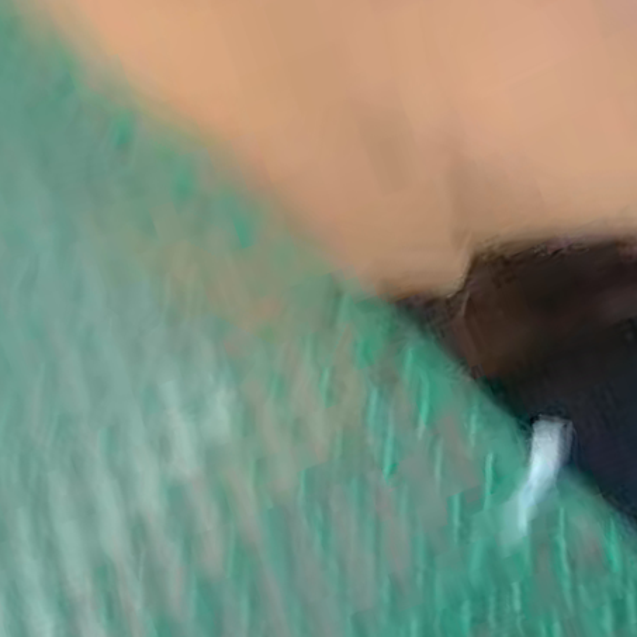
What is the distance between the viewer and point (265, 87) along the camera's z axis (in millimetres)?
737

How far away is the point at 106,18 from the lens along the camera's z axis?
26.46 inches

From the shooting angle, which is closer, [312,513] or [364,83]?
[312,513]

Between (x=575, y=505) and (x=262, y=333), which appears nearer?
(x=575, y=505)

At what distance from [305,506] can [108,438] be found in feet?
0.16

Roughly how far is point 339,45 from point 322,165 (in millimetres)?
91

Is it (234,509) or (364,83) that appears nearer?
(234,509)

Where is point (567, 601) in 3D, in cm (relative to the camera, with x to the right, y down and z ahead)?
(5.5, 6.3, 20.7)

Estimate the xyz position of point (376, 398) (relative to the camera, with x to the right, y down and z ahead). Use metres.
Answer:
(0.013, 0.019, 0.223)

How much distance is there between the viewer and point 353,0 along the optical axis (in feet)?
2.39

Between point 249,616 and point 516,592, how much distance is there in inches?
2.35

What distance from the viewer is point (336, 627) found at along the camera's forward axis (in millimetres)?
209

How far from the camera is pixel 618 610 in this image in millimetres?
206

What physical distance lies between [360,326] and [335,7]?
1.794ft

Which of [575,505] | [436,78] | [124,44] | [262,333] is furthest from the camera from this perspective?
[436,78]

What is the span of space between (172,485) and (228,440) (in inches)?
0.65

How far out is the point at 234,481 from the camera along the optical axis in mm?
223

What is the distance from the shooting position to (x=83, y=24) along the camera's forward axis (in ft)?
2.18

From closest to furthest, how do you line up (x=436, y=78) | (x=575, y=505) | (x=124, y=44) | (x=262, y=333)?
1. (x=575, y=505)
2. (x=262, y=333)
3. (x=124, y=44)
4. (x=436, y=78)

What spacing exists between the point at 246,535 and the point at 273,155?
1.874ft

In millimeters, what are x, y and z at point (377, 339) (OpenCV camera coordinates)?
(14, 5, 226)

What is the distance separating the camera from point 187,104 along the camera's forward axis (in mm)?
720

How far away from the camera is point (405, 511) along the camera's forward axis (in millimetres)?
215
